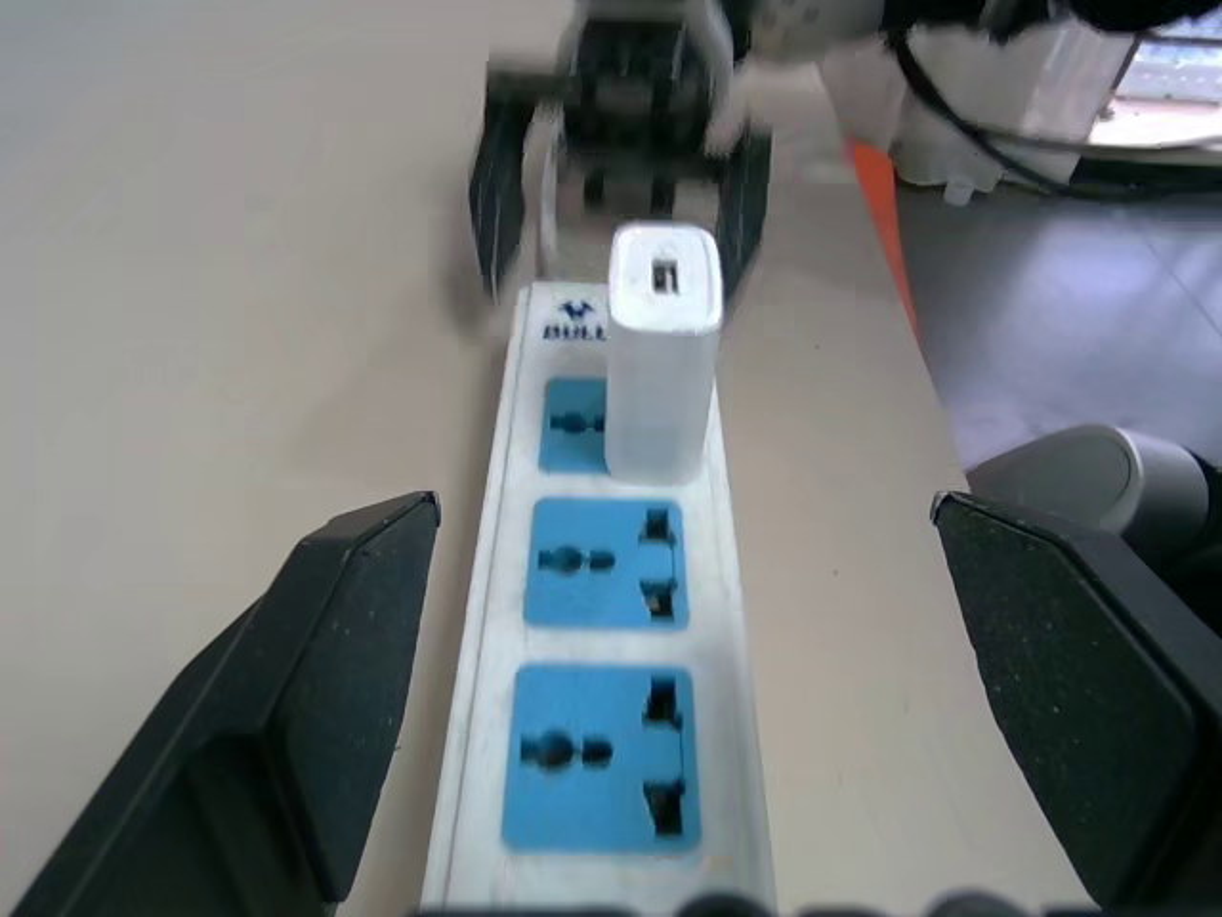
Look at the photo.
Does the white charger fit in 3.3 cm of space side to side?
yes
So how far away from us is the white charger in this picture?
14.6 cm
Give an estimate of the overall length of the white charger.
5.8 cm
